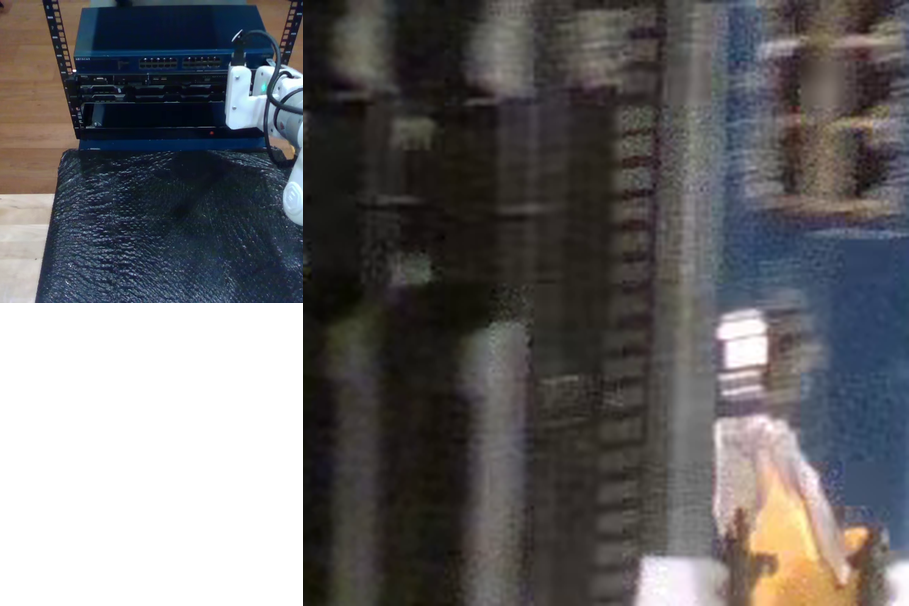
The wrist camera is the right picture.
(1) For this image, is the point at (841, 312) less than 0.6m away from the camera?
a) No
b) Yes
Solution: b
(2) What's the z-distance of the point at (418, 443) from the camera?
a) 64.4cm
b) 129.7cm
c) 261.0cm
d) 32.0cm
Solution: d
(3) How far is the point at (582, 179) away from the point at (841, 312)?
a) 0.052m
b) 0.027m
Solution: a
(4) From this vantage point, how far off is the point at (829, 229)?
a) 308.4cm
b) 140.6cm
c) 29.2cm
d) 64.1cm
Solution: c
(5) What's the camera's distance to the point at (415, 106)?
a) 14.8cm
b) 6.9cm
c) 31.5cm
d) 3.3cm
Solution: c
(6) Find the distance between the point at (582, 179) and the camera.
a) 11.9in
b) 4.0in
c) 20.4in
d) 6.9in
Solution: a
